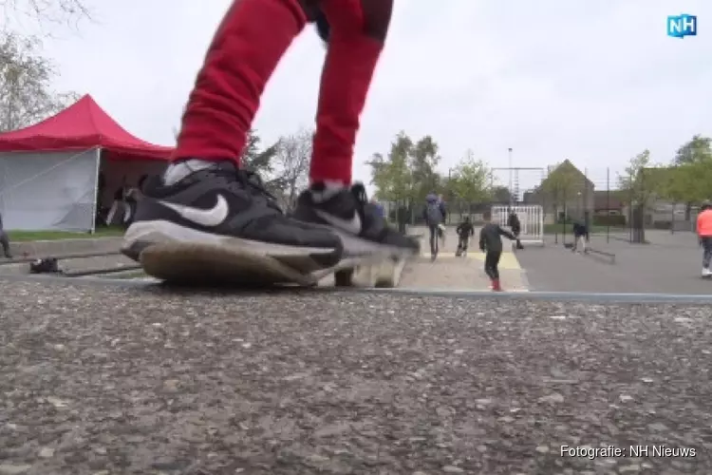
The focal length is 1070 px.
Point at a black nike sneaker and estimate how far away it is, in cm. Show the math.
Pixel: (223, 229)
Edge pixels: (136, 214), (341, 252)
Span in the image = sqrt((341 - 136)^2 + (252 - 214)^2) = 208 px
Actual span ≈ 24.1 cm
Depth = focal length * actual span / span in the image = 1070 * 24.1 / 208 = 124.0 cm
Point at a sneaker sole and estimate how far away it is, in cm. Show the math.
Pixel: (220, 256)
Edge pixels: (123, 246), (338, 263)
Span in the image = sqrt((338 - 123)^2 + (263 - 246)^2) = 216 px
Actual span ≈ 24.9 cm
Depth = focal length * actual span / span in the image = 1070 * 24.9 / 216 = 123.3 cm
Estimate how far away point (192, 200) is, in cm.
122.9
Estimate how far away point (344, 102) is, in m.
1.285
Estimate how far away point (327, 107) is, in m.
1.289
